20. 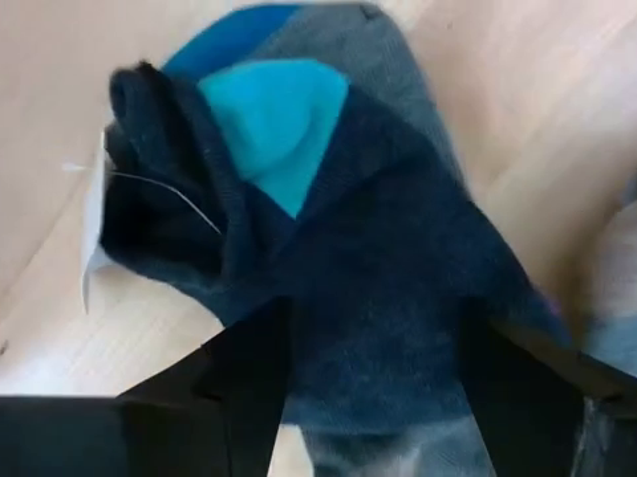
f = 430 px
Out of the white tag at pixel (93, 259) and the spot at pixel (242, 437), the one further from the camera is the white tag at pixel (93, 259).
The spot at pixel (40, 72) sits 11 cm from the camera.
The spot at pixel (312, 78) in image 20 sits 9 cm from the camera.
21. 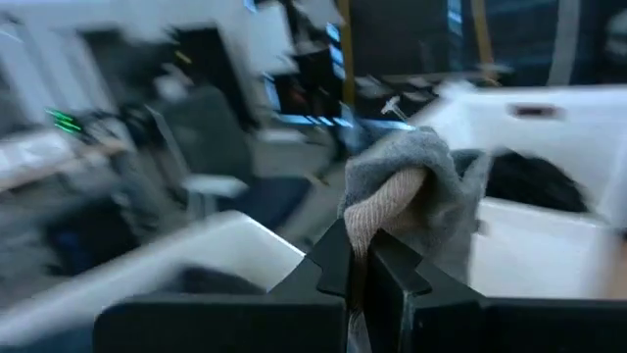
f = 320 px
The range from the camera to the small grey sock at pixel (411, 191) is 10 cm.
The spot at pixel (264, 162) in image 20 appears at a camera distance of 9 cm.
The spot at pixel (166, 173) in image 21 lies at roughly 303 cm from the camera.
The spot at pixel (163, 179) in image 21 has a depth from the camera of 303 cm.
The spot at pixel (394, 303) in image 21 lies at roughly 6 cm from the camera.
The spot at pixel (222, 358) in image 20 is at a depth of 7 cm.
